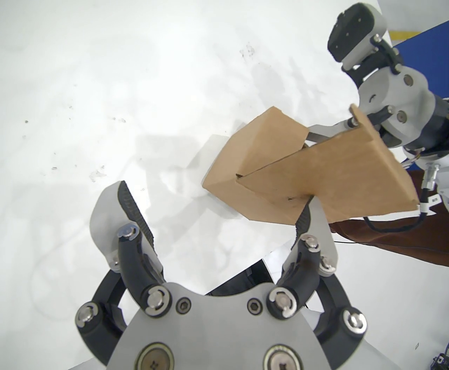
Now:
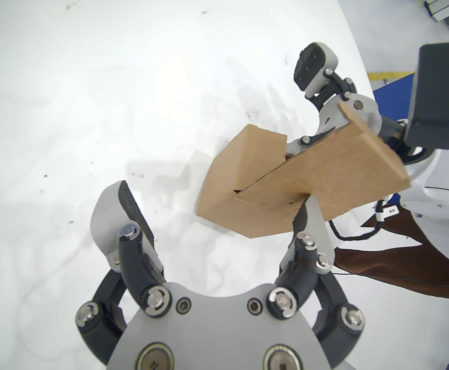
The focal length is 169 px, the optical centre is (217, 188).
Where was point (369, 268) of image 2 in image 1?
[378, 238]
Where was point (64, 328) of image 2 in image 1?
[57, 272]
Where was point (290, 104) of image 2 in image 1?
[293, 44]
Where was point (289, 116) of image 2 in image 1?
[292, 57]
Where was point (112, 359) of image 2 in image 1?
on the gripper
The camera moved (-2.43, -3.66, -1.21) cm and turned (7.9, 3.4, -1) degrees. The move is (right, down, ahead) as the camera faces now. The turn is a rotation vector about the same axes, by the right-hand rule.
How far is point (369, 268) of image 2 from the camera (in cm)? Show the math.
Match in image 1: (378, 238)
Lens distortion: too large to triangulate
Depth: about 76.0 cm
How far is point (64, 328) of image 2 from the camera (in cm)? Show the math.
Match in image 1: (57, 272)
Lens distortion: too large to triangulate
Depth: about 15.5 cm
